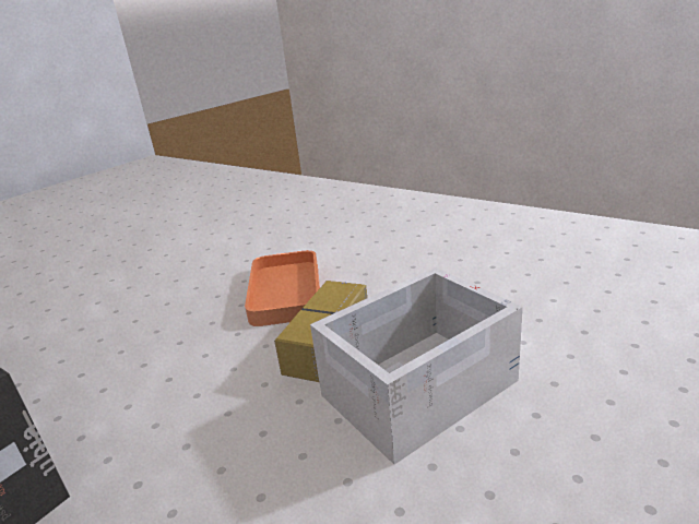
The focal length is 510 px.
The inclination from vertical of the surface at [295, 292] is 90 degrees.
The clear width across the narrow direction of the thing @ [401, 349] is 1.6 in.
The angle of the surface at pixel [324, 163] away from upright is 0 degrees.
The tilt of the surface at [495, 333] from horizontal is 90 degrees.
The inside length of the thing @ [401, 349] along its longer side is 2.4 in.
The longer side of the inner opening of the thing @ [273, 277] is 2.7 in.
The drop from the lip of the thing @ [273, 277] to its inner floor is 0.3 in.
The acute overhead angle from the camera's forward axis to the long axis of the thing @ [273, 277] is 3 degrees.
